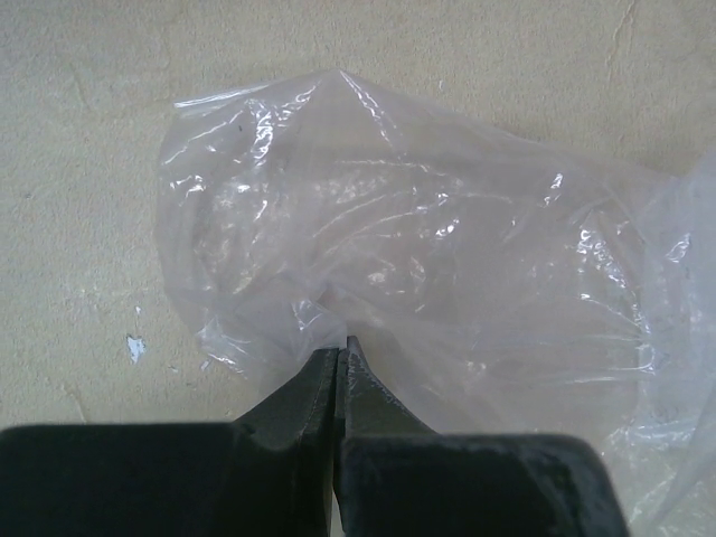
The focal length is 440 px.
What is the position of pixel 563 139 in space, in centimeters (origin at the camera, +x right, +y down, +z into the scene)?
(7.7, -5.1, 16.6)

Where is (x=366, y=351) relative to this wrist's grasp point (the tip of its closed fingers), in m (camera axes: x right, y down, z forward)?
(0.009, 0.005, 0.017)

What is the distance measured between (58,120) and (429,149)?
0.121 meters

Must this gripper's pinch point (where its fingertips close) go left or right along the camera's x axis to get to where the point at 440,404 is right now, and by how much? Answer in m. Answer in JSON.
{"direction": "right", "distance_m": 0.039}

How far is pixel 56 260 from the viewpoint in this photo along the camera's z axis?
0.136 m

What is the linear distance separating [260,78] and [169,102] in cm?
3.0

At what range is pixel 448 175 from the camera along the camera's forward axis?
0.161m

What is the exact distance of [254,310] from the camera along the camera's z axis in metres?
0.154

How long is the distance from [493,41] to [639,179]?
81 mm

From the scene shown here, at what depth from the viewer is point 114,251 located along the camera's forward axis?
139 mm

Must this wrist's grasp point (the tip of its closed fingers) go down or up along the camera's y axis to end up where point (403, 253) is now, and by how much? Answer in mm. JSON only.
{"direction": "up", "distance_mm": 32}

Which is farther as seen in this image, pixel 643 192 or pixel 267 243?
pixel 643 192

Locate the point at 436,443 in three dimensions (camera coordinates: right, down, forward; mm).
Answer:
(5, 13, 32)

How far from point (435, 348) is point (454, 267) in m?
0.032

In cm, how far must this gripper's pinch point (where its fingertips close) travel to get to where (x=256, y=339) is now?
3.0

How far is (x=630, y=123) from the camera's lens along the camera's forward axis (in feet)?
0.561

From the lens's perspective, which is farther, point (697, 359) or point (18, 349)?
point (697, 359)

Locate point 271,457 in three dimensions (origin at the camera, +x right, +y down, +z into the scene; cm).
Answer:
(-0.9, 1.8, 4.2)

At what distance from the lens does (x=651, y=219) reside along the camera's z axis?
180 mm

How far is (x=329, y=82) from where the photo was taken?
0.485ft

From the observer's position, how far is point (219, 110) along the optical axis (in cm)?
14.3

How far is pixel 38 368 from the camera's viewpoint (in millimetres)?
137

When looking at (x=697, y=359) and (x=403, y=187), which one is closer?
(x=403, y=187)

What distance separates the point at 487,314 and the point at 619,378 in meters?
0.067

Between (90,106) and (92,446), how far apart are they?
13.9 centimetres
